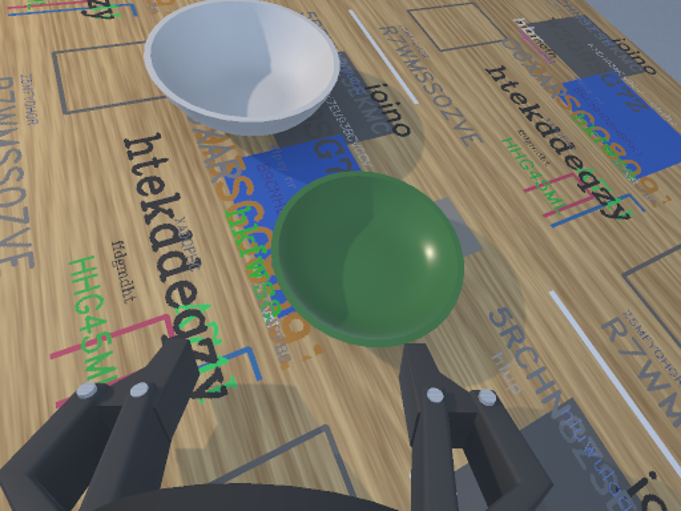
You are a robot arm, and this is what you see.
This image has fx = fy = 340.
Along the viewing direction, how far away is the bowl at x=367, y=258?
It's about 16.3 cm away.
Give the depth of the surface at x=16, y=1 relative to the camera.
That's 21.1 cm.
Relative to the camera, is the surface at x=571, y=33 farther off than the surface at x=256, y=176? Answer yes or no.
yes
Along the viewing direction, how far away is the surface at x=229, y=19?
19.8 cm or so.
The surface at x=609, y=48 closer than the surface at x=224, y=209? Answer yes or no.
no
